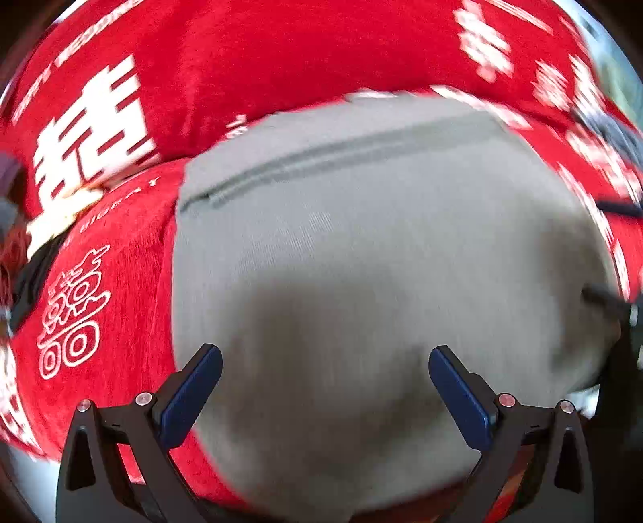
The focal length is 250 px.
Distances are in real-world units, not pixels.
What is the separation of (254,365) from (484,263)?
6.20 inches

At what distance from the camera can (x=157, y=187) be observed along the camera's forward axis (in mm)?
321

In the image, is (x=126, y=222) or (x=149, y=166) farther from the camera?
(x=149, y=166)

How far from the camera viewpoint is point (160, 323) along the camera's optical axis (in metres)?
0.175

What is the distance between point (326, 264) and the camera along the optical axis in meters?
0.156

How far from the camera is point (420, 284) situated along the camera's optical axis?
14.0 centimetres

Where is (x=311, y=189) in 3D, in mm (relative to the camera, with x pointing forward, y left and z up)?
(195, 10, 69)

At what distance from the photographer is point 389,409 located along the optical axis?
11.1 cm

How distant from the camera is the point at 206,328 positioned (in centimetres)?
14.6

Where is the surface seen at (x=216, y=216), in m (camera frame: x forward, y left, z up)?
(0.201, 0.094, 0.051)

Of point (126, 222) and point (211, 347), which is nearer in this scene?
point (211, 347)

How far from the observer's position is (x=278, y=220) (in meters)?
0.183

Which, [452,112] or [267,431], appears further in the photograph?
[452,112]

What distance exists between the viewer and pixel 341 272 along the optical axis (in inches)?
5.95

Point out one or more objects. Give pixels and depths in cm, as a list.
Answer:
- small grey garment (361, 250): 15.7 cm

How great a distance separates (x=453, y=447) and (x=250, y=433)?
0.370ft

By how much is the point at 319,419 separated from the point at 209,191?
0.206 meters

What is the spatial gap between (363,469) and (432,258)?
0.130 m
